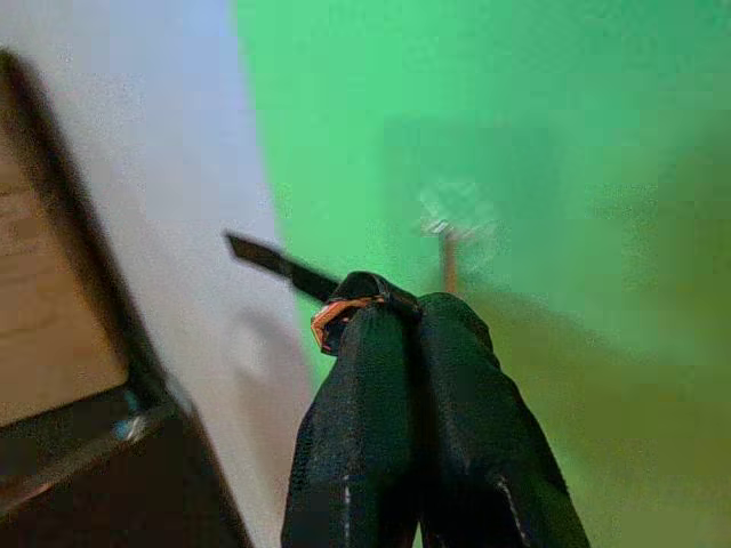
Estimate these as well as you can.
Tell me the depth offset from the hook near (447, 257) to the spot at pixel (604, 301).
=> -30 millimeters.
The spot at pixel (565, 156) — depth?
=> 99 millimeters.
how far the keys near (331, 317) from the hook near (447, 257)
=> 47 millimeters.
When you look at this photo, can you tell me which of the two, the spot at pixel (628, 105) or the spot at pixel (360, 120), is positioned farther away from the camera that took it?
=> The spot at pixel (360, 120).
